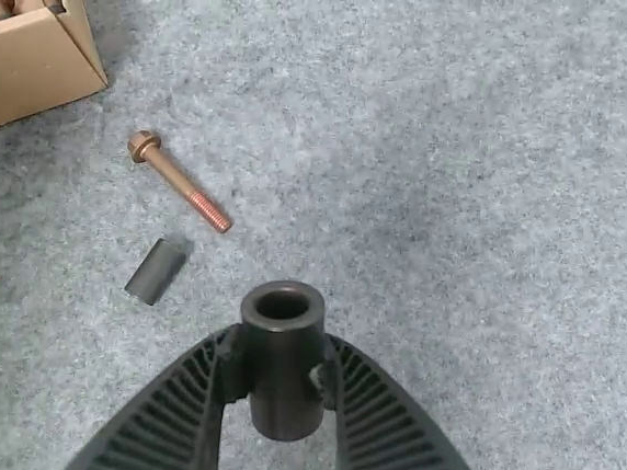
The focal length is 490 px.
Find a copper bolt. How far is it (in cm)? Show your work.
Pixel: (143, 145)
Edge pixels: (133, 135), (227, 229)
Span in pixels = √((227 - 133)² + (229 - 135)²) = 133 px
Physical span ≈ 7.6 cm
Distance from the camera = focal length · physical span / span in pixels = 490 · 7.6 / 133 = 28.0 cm
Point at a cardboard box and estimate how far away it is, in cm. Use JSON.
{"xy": [31, 62], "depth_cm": 26.1}
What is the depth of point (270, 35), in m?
0.31
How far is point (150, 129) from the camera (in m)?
0.30
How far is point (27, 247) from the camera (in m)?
0.28
